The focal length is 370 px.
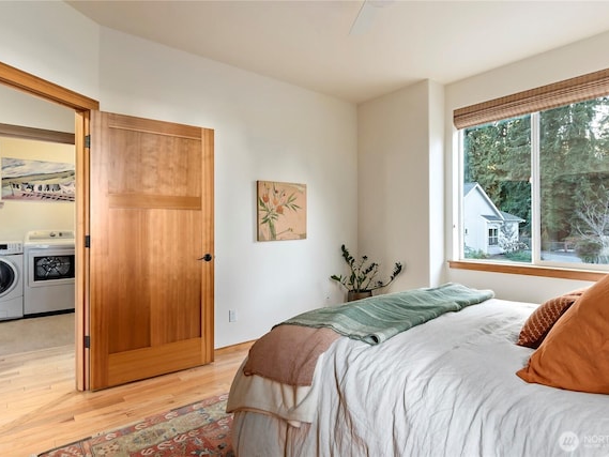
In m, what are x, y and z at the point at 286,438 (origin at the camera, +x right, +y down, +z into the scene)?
(-0.07, 0.87, 1.52)

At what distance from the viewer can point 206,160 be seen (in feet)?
10.6

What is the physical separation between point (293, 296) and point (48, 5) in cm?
311

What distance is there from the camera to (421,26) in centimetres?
275

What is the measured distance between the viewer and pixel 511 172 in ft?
11.4

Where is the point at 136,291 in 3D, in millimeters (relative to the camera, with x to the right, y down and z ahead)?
(-1300, 490, 2885)

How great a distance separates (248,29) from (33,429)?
3032 millimetres

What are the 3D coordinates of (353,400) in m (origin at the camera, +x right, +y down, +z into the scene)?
(0.18, 0.64, 1.37)

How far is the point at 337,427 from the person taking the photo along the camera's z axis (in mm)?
1387

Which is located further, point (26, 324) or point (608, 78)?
point (26, 324)

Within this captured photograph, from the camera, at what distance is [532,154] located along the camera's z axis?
10.8 feet

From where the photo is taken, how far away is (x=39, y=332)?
14.0ft

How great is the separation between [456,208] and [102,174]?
3.30 meters

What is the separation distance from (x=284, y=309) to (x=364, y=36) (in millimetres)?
2686

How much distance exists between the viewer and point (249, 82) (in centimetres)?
365

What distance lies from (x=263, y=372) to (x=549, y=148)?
3137 mm

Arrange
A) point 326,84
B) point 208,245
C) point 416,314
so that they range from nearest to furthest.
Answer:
point 416,314
point 208,245
point 326,84

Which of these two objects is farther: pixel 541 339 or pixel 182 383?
pixel 182 383

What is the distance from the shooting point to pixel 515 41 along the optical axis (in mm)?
2937

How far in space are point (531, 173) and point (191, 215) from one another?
307cm

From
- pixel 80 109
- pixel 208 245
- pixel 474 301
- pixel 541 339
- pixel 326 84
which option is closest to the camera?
pixel 541 339

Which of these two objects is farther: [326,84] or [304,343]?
[326,84]

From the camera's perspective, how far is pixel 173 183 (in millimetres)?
3069
